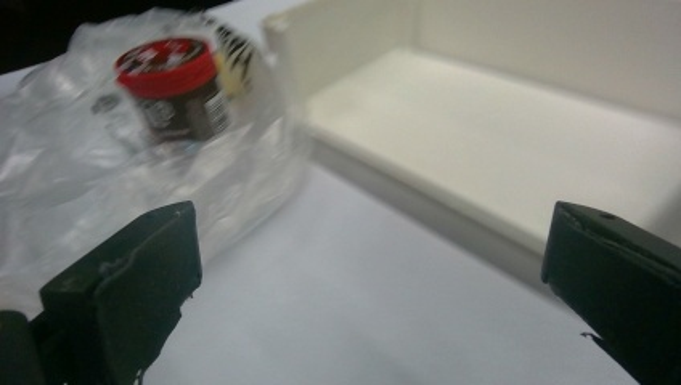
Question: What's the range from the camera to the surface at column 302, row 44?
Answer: about 29.0 centimetres

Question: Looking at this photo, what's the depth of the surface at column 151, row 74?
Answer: about 21.8 centimetres

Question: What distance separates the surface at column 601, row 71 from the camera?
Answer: about 28.1 centimetres

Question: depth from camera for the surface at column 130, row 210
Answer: about 19.8 centimetres

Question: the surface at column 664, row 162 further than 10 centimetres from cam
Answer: yep

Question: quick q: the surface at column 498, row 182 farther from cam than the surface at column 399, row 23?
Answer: nope

